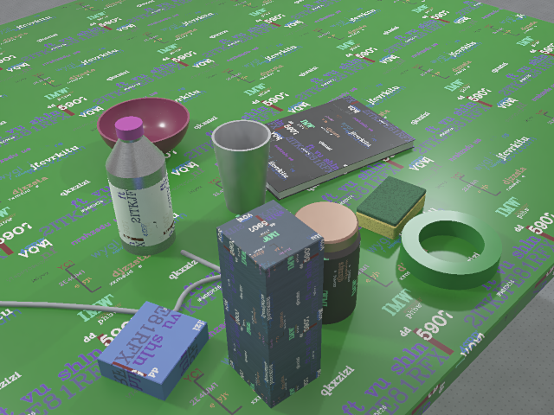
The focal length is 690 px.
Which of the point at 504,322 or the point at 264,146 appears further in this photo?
the point at 264,146

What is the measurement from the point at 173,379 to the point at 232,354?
0.062 meters

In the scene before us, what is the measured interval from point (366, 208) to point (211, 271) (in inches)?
8.11

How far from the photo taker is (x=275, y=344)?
60.9 centimetres

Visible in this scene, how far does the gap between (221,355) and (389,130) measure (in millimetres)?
468

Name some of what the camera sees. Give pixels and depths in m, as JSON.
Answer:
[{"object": "cup", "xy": [242, 164], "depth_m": 0.835}, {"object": "book", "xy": [328, 144], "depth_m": 0.998}, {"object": "box", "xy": [272, 299], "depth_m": 0.573}, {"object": "bottle", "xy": [140, 191], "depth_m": 0.777}]

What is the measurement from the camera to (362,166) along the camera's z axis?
0.975 metres

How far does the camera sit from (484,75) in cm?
118.7

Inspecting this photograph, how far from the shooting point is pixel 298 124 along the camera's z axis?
1046 mm

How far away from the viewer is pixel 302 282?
1.931 feet

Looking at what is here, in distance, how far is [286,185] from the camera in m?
0.921

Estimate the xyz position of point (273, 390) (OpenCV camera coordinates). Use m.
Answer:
(-0.003, 0.171, 0.645)

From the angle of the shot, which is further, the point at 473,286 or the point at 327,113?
the point at 327,113

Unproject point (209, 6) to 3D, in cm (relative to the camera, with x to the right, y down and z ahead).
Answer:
(-14.3, -42.5, 145.9)

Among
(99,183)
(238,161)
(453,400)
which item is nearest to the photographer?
(238,161)

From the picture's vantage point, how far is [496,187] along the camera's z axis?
932mm

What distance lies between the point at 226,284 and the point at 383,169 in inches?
16.36

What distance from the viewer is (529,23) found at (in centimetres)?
135.5
